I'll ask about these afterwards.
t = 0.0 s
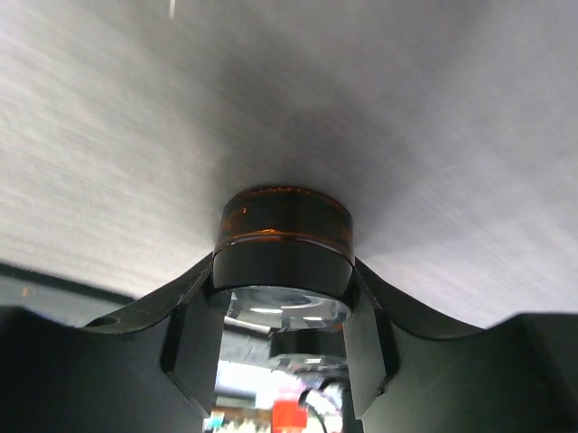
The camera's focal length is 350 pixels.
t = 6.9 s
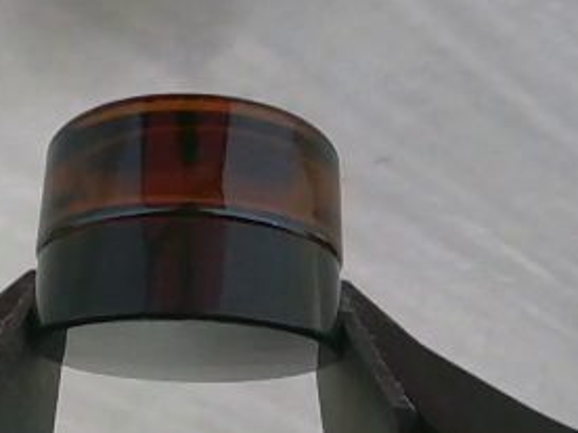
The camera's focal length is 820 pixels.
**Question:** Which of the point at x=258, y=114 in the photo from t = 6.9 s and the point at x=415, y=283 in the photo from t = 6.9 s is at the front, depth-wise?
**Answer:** The point at x=258, y=114 in the photo from t = 6.9 s.

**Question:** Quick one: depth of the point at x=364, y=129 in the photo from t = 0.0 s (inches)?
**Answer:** 3.3 inches.

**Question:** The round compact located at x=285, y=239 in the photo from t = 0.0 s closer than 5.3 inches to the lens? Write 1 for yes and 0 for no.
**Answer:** 1

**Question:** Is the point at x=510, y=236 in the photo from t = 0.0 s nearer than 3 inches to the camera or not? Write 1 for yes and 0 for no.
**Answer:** 0

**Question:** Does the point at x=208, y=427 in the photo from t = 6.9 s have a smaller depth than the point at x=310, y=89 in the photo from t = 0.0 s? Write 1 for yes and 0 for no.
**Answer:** 0

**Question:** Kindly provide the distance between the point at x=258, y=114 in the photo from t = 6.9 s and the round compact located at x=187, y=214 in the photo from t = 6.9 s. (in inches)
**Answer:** 0.8 inches.

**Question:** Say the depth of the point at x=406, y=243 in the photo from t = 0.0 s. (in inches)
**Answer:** 5.2 inches.

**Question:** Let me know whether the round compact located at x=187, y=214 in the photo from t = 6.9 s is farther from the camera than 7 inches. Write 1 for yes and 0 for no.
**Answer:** 0

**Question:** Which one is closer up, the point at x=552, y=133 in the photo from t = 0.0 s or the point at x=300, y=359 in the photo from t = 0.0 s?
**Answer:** The point at x=552, y=133 in the photo from t = 0.0 s.

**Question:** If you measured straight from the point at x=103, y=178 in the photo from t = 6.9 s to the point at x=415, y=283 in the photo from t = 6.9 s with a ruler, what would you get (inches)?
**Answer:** 5.5 inches.

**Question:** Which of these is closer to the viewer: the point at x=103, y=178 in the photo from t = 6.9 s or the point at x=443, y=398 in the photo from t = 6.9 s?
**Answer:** The point at x=443, y=398 in the photo from t = 6.9 s.

